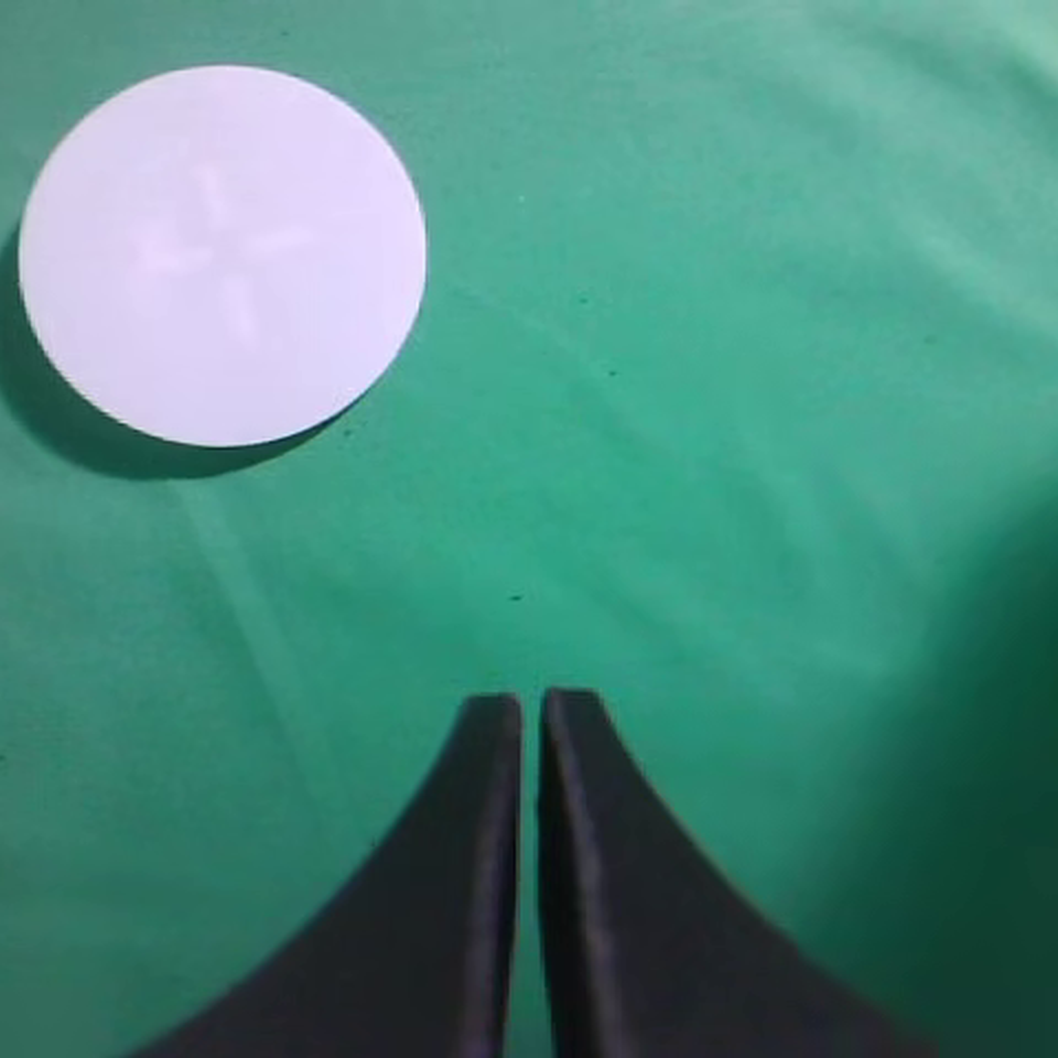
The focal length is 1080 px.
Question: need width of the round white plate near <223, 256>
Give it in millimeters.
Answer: Approximately 120 mm.

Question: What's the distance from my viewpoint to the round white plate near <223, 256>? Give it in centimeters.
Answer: Approximately 32.6 cm.

